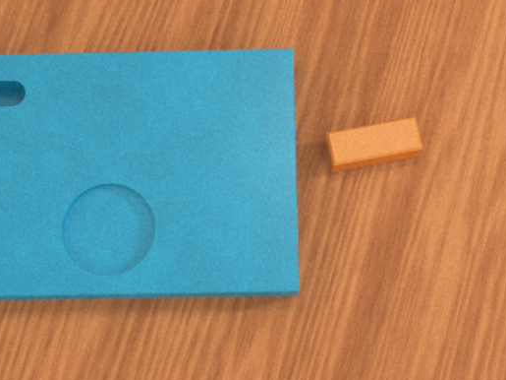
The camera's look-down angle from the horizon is 76°.
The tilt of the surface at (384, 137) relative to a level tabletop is 0°.
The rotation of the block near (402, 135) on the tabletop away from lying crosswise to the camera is 11°.
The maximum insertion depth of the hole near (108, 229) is 0.004m.
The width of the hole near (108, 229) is 0.052m.
